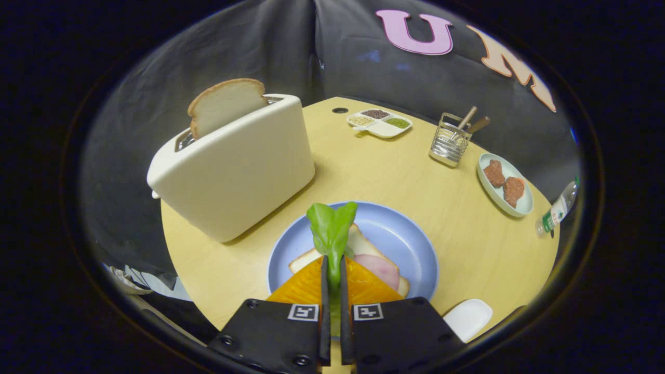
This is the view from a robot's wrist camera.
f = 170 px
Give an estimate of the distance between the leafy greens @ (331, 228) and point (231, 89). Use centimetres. 19.6 cm
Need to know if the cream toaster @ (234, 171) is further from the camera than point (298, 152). no
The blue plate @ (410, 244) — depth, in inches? 8.0 in
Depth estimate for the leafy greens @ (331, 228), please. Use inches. 5.9 in
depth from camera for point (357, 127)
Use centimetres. 40.3 cm
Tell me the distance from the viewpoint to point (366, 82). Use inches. 22.1 in
